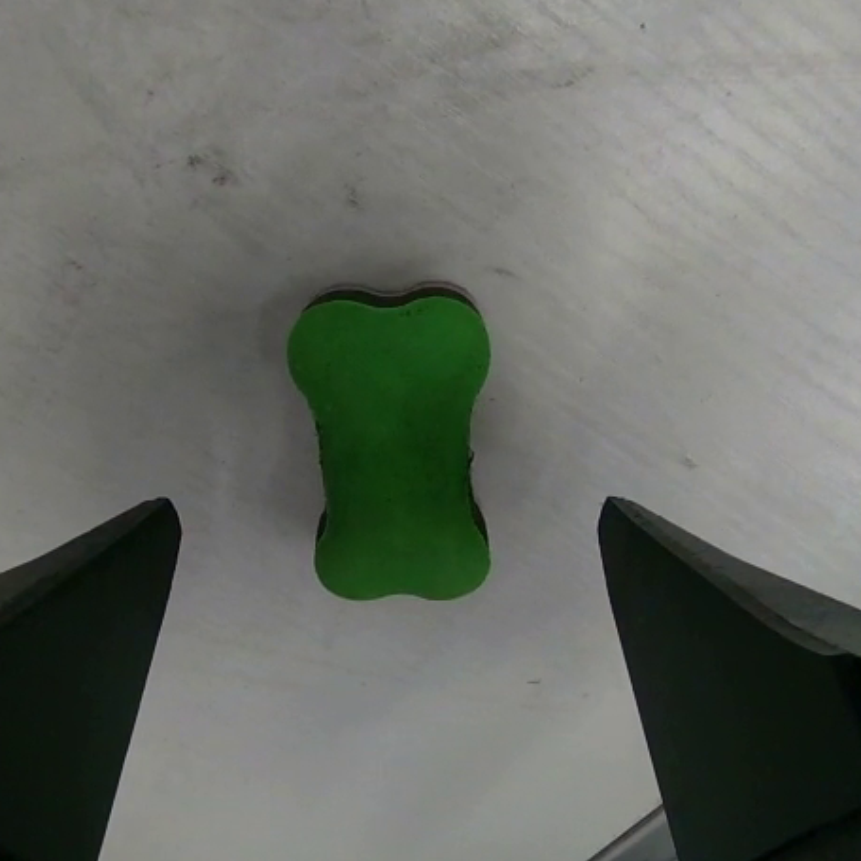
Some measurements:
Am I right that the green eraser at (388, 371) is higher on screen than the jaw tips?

yes

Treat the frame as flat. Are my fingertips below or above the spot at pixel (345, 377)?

below

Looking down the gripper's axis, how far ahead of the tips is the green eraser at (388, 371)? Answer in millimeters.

21 millimeters

